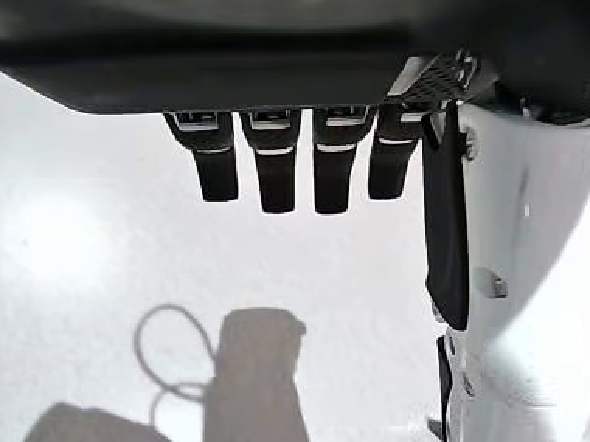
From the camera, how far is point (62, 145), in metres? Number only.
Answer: 0.673
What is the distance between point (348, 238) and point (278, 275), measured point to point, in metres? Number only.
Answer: 0.110
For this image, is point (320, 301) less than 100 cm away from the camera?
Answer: Yes.
